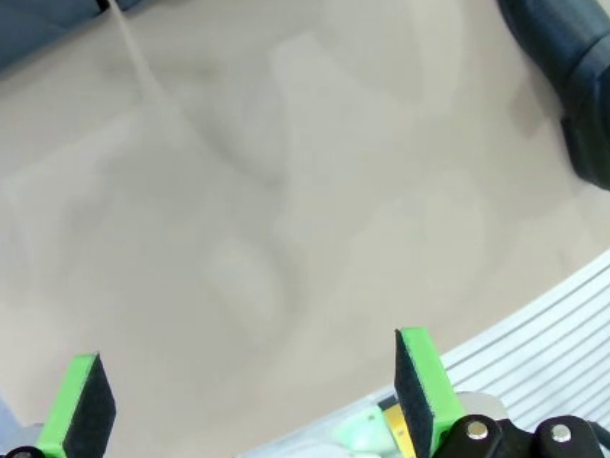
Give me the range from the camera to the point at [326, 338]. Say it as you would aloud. four hundred fifty-four millimetres
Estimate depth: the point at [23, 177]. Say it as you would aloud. three hundred seventy millimetres
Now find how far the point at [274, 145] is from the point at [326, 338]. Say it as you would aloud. one hundred seventy-two millimetres
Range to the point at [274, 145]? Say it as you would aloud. four hundred six millimetres
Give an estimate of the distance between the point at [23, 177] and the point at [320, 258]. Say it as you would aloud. two hundred forty-nine millimetres
